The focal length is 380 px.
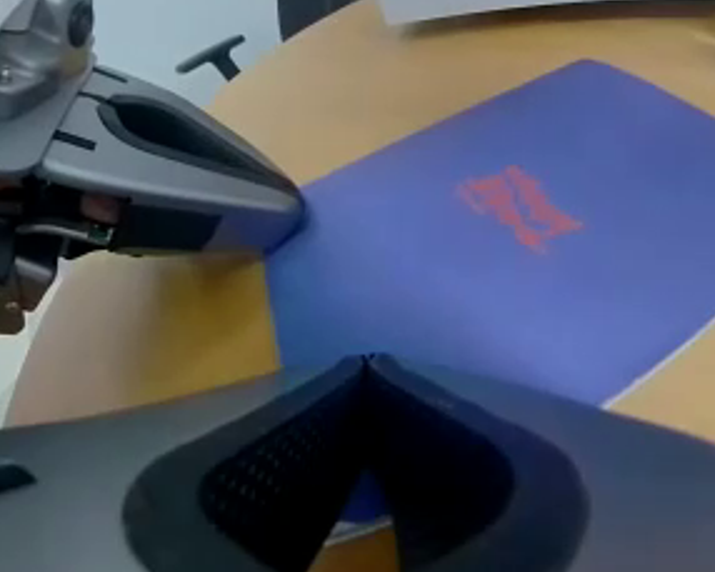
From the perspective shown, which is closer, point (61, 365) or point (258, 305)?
point (258, 305)

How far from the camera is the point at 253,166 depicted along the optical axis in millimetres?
154

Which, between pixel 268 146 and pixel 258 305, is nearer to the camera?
pixel 258 305

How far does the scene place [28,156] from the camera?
0.084 metres

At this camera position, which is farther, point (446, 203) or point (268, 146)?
point (268, 146)

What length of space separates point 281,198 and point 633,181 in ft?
0.468

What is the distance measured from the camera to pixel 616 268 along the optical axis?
0.111 meters

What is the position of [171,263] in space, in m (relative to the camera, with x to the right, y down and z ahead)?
(-0.098, -0.008, 0.193)

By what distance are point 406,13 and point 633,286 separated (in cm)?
25.6

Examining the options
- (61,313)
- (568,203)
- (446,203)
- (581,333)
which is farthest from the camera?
(61,313)

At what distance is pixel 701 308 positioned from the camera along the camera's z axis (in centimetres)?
9.4

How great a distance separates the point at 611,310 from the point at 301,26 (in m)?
1.224

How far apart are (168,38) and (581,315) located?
1.303 m

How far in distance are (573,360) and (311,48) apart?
0.361m

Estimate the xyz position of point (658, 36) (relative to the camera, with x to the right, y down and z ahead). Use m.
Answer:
(0.198, -0.147, 0.165)

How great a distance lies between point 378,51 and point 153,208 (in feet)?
0.808

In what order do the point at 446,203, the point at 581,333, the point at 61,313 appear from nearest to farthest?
the point at 581,333 < the point at 446,203 < the point at 61,313

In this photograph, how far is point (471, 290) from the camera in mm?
128

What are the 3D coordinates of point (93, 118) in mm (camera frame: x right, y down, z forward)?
(-93, -52, 108)

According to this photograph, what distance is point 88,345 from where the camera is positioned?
181 millimetres

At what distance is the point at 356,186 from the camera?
0.178 m

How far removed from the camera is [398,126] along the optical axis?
19.7 centimetres

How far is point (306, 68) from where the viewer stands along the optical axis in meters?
0.297
